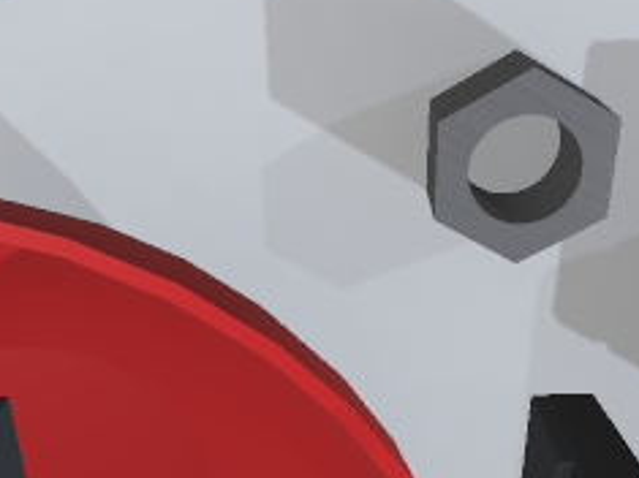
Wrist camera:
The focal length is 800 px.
The vector from the spot at column 66, row 392 to the nut at column 556, row 191 has a length of 117 millimeters.
The camera sees the nut at column 556, row 191 at a depth of 156 millimeters.
The spot at column 605, row 191 has a depth from the camera of 148 millimeters.
The camera is separated from the spot at column 254, row 90 by 160 millimeters.
The distance between the camera and the spot at column 66, row 392 comes out to 184 millimeters.
Looking through the camera, the spot at column 164, row 112 is about 162 millimeters away.
